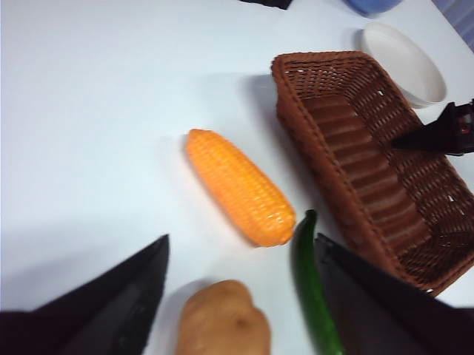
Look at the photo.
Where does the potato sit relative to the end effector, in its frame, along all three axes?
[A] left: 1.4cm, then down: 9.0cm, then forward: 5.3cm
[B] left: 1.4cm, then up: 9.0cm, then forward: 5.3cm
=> A
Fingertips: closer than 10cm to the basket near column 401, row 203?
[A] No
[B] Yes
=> A
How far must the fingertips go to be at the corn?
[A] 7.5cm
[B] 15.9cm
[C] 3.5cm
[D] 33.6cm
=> B
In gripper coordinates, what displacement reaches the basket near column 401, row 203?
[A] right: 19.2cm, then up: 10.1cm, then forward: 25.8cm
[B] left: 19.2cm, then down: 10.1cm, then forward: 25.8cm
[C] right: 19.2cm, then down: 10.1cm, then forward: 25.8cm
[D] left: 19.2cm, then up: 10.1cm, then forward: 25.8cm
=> C
